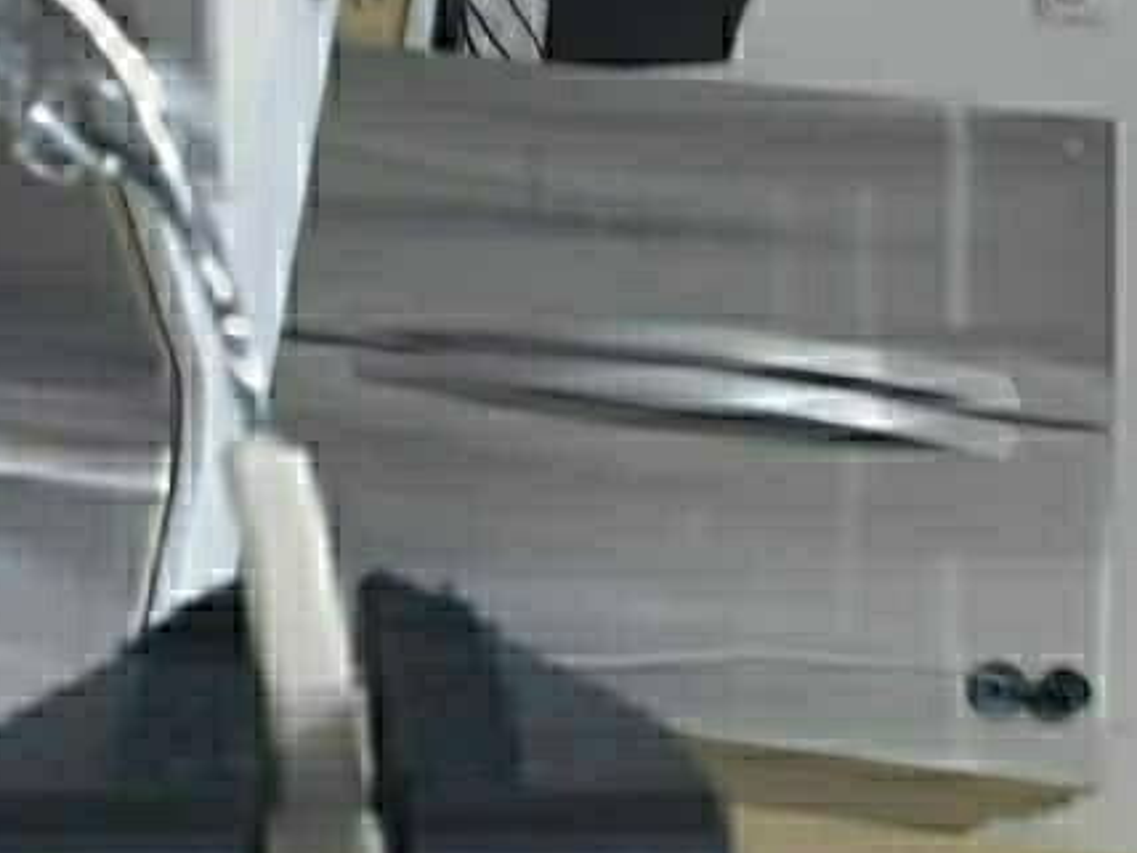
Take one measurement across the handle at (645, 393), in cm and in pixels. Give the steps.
True size ≈ 68.9 cm
Endpoints: (357, 365), (1015, 430)
Size in pixels = √((1015 - 357)² + (430 - 365)²) = 661 px
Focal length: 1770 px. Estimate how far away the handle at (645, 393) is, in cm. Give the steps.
Depth = focal length · true size / size in pixels = 1770 · 68.9 / 661 = 184.5 cm
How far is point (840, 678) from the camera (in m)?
1.771
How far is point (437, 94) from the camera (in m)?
1.995
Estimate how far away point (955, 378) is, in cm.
184.4
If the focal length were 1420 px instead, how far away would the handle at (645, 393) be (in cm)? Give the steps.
Depth = focal length · true size / size in pixels = 1420 · 68.9 / 661 = 148.0 cm
